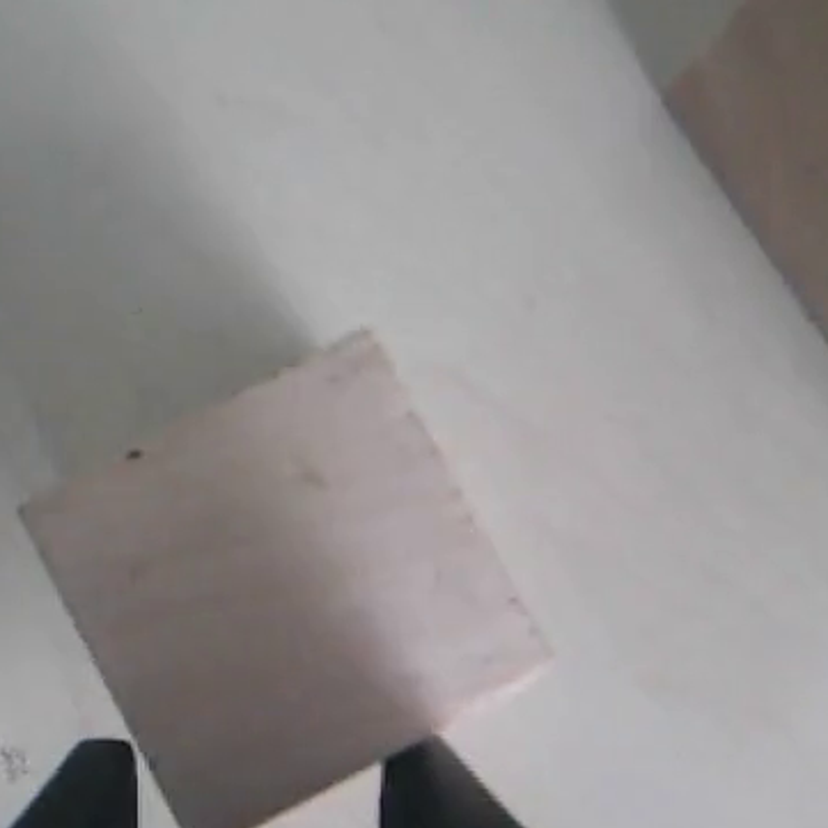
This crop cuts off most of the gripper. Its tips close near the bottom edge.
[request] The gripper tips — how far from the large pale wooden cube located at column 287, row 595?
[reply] 0.026 m
